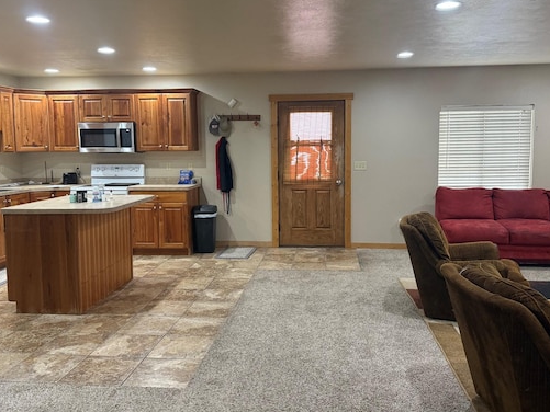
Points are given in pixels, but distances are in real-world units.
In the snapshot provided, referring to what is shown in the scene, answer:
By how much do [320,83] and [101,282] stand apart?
3.86m

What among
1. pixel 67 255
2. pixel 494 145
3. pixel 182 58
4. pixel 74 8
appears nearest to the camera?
pixel 74 8

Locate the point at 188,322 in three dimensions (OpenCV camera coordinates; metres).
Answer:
(-0.73, 0.98, 3.78)

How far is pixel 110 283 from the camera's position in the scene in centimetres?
448

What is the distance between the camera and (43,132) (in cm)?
629

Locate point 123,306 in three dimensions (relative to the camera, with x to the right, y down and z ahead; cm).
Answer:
(-141, 93, 418)

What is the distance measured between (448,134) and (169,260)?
422cm

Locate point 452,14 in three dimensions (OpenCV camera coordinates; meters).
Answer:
(1.45, -1.56, 3.49)

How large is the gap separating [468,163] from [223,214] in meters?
3.60

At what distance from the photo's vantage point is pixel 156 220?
19.9ft

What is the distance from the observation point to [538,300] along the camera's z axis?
1.92 m

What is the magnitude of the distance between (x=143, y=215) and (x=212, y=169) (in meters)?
1.18

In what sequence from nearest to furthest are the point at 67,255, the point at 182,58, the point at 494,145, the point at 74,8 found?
the point at 74,8 → the point at 67,255 → the point at 182,58 → the point at 494,145

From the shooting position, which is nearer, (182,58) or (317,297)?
(317,297)

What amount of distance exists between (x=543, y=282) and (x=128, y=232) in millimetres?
4497

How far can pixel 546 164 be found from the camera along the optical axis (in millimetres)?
5962

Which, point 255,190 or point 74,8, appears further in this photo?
point 255,190

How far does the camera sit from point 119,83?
650 cm

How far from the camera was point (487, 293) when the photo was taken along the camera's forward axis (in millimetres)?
2033

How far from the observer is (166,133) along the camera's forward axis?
6.17 m

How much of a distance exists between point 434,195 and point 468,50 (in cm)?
212

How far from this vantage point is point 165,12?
135 inches

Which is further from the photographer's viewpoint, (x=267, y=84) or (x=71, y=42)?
(x=267, y=84)
